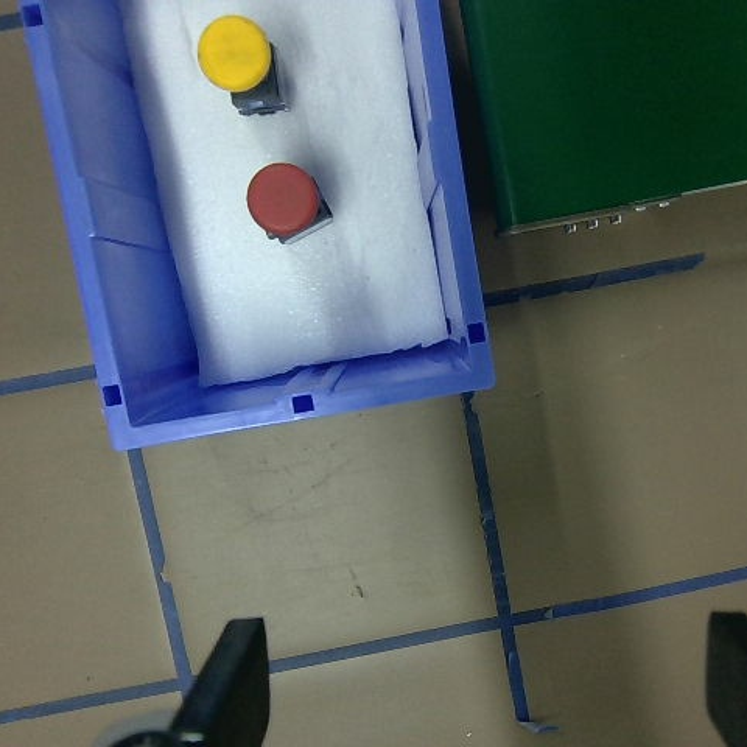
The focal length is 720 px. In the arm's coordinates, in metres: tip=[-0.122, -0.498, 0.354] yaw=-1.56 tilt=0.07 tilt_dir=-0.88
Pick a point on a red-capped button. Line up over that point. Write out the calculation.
Red-capped button: at (282, 198)
Spot straight below the gripper: (418, 423)
Error right in the picture ≈ -0.075 m
Error up in the picture ≈ 0.141 m
Picture right, in the arm's axes = (cos(yaw), sin(yaw)) = (cos(-1.56), sin(-1.56)) = (0.011, -1.000)
Picture up, in the arm's axes = (-sin(yaw), cos(yaw)) = (1.000, 0.011)
Move = error right · picture right + error up · picture up = -0.075 · (0.011, -1.000) + 0.141 · (1.000, 0.011) = (0.140, 0.077) m
Target = tip + move = (-0.122, -0.498) + (0.140, 0.077) = (0.018, -0.421) m
Distance to move = √(0.140² + 0.077²) = 0.160 m
Lined up already (within 0.02 m)? 0.160 ≥ 0.02, so no
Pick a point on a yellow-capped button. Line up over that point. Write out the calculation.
Yellow-capped button: at (234, 53)
Spot straight below the gripper: (418, 423)
Error right in the picture ≈ -0.098 m
Error up in the picture ≈ 0.217 m
Picture right, in the arm's axes = (cos(yaw), sin(yaw)) = (cos(-1.56), sin(-1.56)) = (0.011, -1.000)
Picture up, in the arm's axes = (-sin(yaw), cos(yaw)) = (1.000, 0.011)
Move = error right · picture right + error up · picture up = -0.098 · (0.011, -1.000) + 0.217 · (1.000, 0.011) = (0.216, 0.100) m
Target = tip + move = (-0.122, -0.498) + (0.216, 0.100) = (0.094, -0.398) m
Distance to move = √(0.216² + 0.100²) = 0.238 m
Lined up already (within 0.02 m)? 0.238 ≥ 0.02, so no
